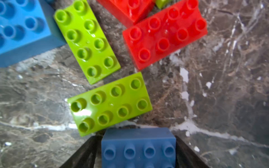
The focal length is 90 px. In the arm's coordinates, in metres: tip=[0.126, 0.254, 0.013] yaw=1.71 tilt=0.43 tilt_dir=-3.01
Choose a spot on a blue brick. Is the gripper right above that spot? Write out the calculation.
Blue brick: at (138, 139)
Going straight down, the gripper lands at: (132, 140)
Offset right in the image: about 0.004 m
Offset up in the image: about 0.009 m
Image right, in the arm's axes = (cos(yaw), sin(yaw)) = (cos(1.71), sin(1.71)) = (-0.139, 0.990)
Image up, in the arm's axes = (-sin(yaw), cos(yaw)) = (-0.990, -0.139)
Move = offset right * image right + offset up * image up = 0.004 * (-0.139, 0.990) + 0.009 * (-0.990, -0.139) = (-0.009, 0.003) m
Goal = tip + move = (0.126, 0.254) + (-0.009, 0.003) = (0.117, 0.257) m
Length of the move = sqrt((-0.009)^2 + 0.003^2) = 0.009 m
Lined up (within 0.02 m)? 0.009 < 0.02, so yes
